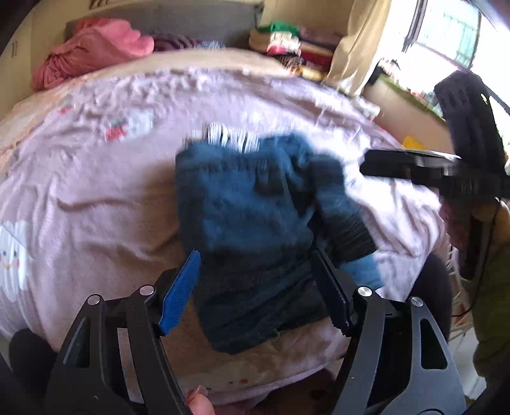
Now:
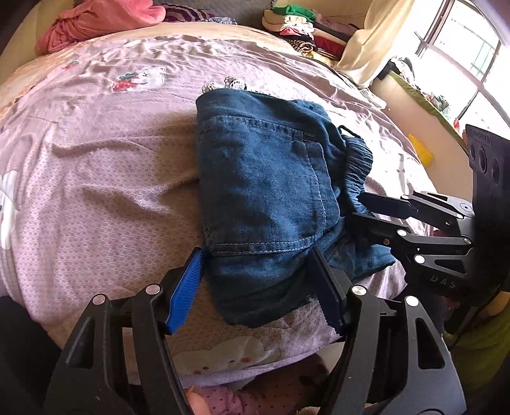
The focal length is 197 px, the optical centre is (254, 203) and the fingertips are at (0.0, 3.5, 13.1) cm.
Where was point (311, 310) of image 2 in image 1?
[300, 335]
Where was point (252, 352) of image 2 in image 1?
[249, 374]
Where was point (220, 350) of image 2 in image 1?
[218, 373]
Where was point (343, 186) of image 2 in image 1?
[317, 210]
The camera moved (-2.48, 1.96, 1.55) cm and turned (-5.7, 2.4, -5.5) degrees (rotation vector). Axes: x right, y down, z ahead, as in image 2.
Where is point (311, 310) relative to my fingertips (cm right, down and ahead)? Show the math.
Same point in image 1: (300, 335)
Lens distortion: too large to triangulate
Estimated depth ≈ 14.1 cm
Right of the camera ≈ 4.8 cm
Down from the camera ≈ 8.9 cm
Offset = (right, down, depth) − fingertips = (4.8, 8.9, 14.1) − (0.0, 3.5, 13.1) = (4.8, 5.4, 1.0) cm
Would the fingertips close on that exact spot? no
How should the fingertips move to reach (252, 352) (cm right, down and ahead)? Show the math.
Same point in image 1: (249, 374)
Lens distortion: too large to triangulate
Estimated depth ≈ 12.8 cm
Right of the camera ≈ -0.1 cm
Down from the camera ≈ 12.3 cm
Offset = (right, down, depth) − fingertips = (-0.1, 12.3, 12.8) − (0.0, 3.5, 13.1) = (-0.1, 8.8, -0.3) cm
Would the fingertips close on that exact spot? no
